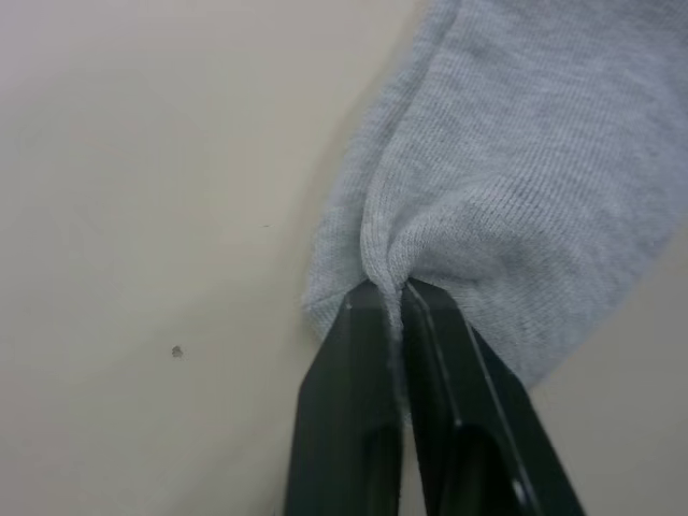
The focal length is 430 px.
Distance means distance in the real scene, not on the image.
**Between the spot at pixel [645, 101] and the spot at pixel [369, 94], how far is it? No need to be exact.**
70 mm

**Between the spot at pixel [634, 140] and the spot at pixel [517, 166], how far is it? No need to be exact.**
32 mm

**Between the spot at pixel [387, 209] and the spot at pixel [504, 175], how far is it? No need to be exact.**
27 mm

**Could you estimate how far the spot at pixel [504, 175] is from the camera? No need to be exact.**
94 mm

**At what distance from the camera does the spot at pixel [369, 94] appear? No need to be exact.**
108 mm

